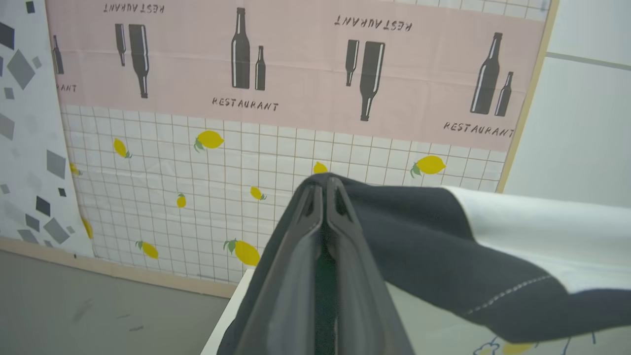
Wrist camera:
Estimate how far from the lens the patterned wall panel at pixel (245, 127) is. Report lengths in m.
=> 0.626 meters
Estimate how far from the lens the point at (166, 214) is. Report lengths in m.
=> 0.724 meters
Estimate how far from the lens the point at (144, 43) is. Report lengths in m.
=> 0.584 meters
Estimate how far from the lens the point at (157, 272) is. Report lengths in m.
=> 0.797 meters
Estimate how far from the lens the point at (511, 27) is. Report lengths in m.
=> 0.521 meters
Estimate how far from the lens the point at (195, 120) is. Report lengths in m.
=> 0.630 meters
